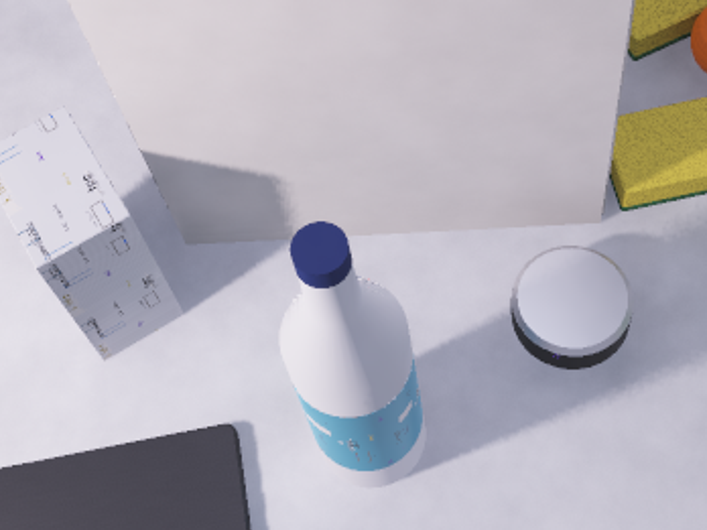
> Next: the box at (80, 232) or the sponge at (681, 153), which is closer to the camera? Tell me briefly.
Looks like the box.
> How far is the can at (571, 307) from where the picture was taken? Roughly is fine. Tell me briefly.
Maybe 36 in.
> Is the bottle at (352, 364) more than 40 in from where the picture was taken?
no
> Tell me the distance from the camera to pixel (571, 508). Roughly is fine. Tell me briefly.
Estimated at 35 in.
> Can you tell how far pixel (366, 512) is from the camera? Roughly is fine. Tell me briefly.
36 in from the camera.
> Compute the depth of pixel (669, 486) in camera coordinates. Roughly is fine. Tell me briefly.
35 in from the camera.
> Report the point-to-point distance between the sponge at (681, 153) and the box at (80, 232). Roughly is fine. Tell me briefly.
Close to 17 in.
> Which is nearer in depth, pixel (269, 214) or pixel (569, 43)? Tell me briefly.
Pixel (569, 43).
